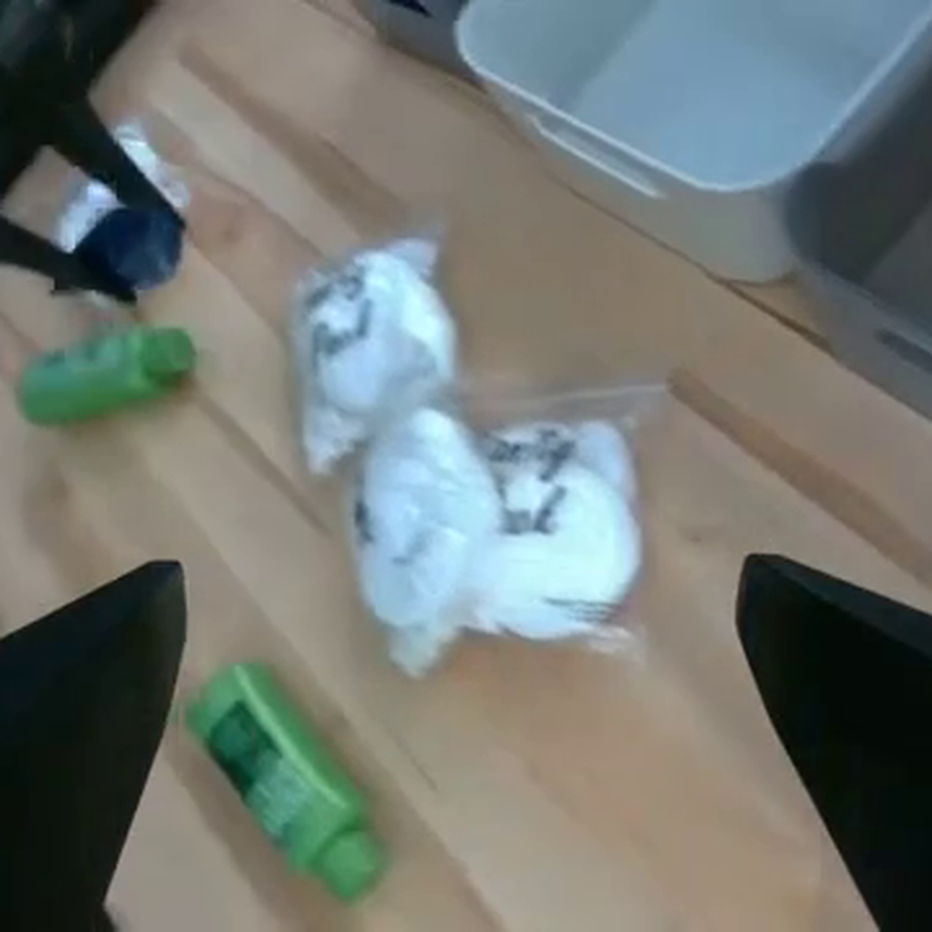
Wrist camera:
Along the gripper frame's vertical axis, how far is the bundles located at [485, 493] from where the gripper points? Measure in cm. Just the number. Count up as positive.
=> -5.4
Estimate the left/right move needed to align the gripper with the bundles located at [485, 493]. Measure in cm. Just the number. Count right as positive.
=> 1.7
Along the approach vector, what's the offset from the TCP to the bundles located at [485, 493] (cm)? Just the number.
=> 16.8
